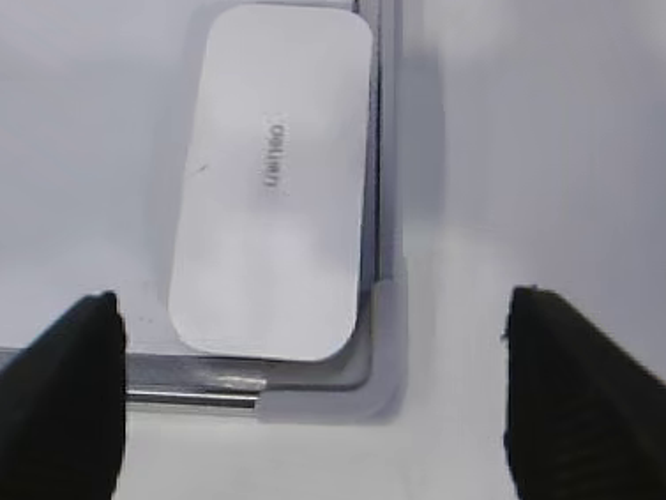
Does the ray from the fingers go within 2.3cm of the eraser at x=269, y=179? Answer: no
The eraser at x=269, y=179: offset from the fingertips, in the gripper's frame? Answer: left 1.2cm, down 5.1cm, forward 16.2cm
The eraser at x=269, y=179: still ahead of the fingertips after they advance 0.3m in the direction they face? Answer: no
